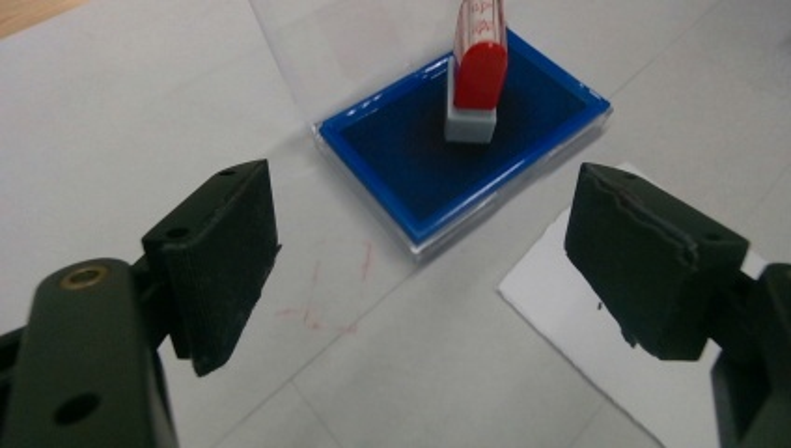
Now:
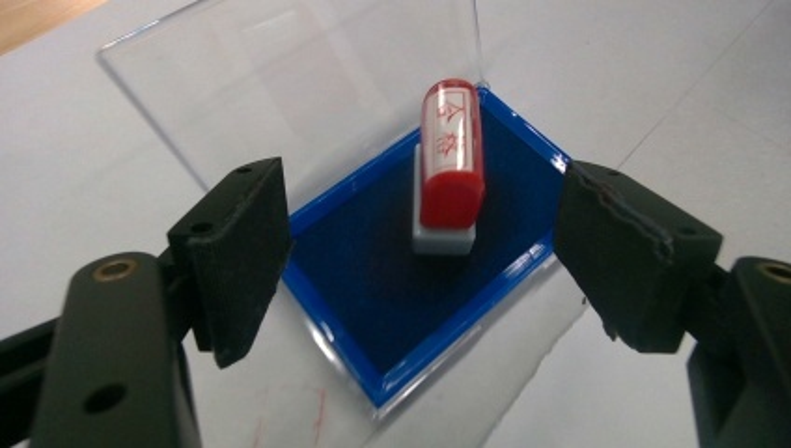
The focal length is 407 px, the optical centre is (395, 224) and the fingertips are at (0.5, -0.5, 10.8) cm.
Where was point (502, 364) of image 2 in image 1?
[517, 228]
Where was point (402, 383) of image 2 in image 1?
[438, 226]
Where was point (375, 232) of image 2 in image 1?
[414, 124]
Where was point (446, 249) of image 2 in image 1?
[472, 134]
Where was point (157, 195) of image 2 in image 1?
[232, 102]
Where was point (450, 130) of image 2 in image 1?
[482, 18]
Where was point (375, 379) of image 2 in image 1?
[416, 224]
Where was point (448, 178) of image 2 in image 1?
[481, 48]
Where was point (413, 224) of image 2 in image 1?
[446, 110]
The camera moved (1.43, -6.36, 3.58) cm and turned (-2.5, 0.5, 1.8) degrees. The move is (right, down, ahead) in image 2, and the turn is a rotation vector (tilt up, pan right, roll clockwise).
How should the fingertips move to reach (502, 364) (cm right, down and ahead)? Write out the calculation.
In image 1: (517, 228)
Lens distortion: small
Corrected for the turn = (517, 228) rotated by (2.5, -0.5, -1.8) degrees = (513, 206)
Parallax in y = 206 − 364 = -158 px
Pixels from centre = 206 − 224 = -18 px
Depth = (focal length × move down − pixels from centre × move ahead) / parallax = (407 × (-6.36) − (-18) × 3.58) / (-158) = (-2588.52 − (-64.44)) / (-158) = -2524.08 / (-158) = 16.0 cm
Right of the camera = (x − centre x) × depth / focal length = (502 − 395) × 16.0 / 407 = 4.2 cm
Down from the camera = (y − centre y) × depth / focal length = (364 − 224) × 16.0 / 407 = 5.5 cm
From the fingertips = (right, down, depth) − fingertips = (4.2, 5.5, 16.0) − (0.5, -0.5, 10.8) = (3.7, 6.0, 5.2) cm
Between the fingers? no
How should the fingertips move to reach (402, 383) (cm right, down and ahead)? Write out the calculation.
In image 1: (438, 226)
Lens distortion: small
Corrected for the turn = (438, 226) rotated by (2.5, -0.5, -1.8) degrees = (434, 207)
Parallax in y = 207 − 383 = -176 px
Pixels from centre = 207 − 224 = -17 px
Depth = (focal length × move down − pixels from centre × move ahead) / parallax = (407 × (-6.36) − (-17) × 3.58) / (-176) = (-2588.52 − (-60.86)) / (-176) = -2527.66 / (-176) = 14.4 cm
Right of the camera = (x − centre x) × depth / focal length = (402 − 395) × 14.4 / 407 = 0.2 cm
Down from the camera = (y − centre y) × depth / focal length = (383 − 224) × 14.4 / 407 = 5.6 cm
From the fingertips = (right, down, depth) − fingertips = (0.2, 5.6, 14.4) − (0.5, -0.5, 10.8) = (-0.3, 6.1, 3.6) cm
Between the fingers? no
